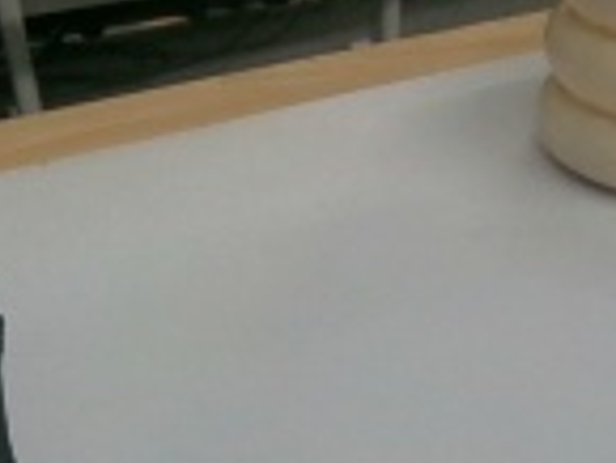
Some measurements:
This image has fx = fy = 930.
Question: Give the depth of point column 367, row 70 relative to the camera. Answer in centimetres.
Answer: Point column 367, row 70 sits about 53.3 centimetres away.

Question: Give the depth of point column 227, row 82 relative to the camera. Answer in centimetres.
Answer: Point column 227, row 82 sits about 52.8 centimetres away.

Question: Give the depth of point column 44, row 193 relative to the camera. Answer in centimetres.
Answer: Point column 44, row 193 sits about 39.2 centimetres away.

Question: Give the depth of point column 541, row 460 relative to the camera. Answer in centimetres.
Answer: Point column 541, row 460 sits about 25.3 centimetres away.

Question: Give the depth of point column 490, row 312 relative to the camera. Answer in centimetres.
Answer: Point column 490, row 312 sits about 31.2 centimetres away.

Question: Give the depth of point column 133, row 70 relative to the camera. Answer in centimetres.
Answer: Point column 133, row 70 sits about 213.4 centimetres away.

